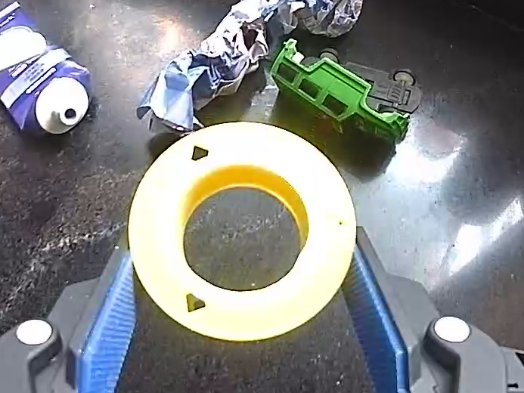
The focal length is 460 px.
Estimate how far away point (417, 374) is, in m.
0.068
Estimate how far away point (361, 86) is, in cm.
22.9
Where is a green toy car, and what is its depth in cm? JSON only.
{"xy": [331, 88], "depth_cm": 23.3}
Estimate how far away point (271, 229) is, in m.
0.222
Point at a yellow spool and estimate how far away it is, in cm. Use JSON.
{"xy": [272, 160], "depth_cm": 12.0}
